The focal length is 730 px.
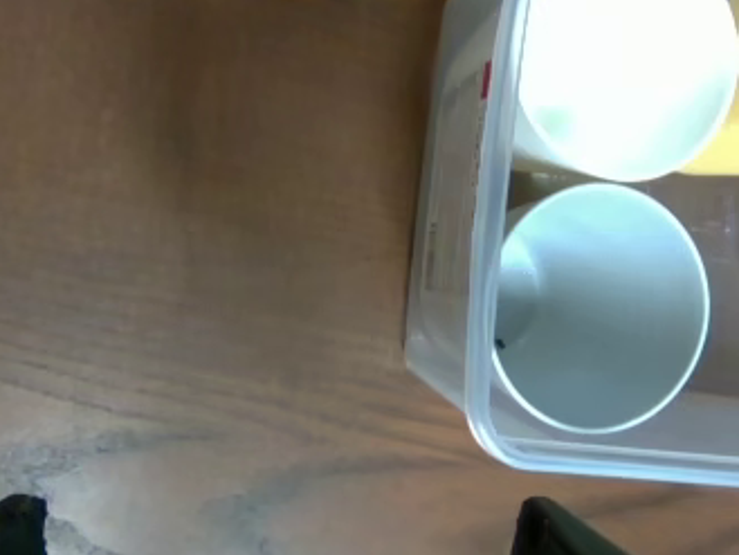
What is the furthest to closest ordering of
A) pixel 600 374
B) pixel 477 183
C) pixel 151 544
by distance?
pixel 151 544 > pixel 600 374 > pixel 477 183

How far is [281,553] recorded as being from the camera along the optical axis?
302mm

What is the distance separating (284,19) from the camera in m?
0.293

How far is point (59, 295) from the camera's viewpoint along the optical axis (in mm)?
272

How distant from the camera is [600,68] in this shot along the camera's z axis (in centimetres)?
25.1

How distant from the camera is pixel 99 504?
280mm

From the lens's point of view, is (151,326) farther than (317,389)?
No

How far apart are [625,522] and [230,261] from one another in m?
0.213

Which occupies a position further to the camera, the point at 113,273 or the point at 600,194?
the point at 113,273

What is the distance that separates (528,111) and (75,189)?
6.65 inches

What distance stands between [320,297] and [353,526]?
98mm

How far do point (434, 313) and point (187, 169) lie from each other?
112 mm

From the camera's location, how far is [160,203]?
28.2 centimetres

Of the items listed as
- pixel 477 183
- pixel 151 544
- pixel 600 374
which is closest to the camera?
pixel 477 183

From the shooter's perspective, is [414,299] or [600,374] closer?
[600,374]

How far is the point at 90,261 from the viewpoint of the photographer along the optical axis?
0.275 m

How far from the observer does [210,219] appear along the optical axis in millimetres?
288

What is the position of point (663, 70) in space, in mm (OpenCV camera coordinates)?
(94, -67, 250)

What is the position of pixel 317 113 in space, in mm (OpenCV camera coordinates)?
(-22, -67, 299)

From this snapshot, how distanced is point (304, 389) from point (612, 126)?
0.151m

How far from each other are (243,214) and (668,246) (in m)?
0.153

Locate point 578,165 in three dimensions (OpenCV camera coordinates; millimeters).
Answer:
(63, -35, 236)

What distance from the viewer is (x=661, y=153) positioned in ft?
0.804
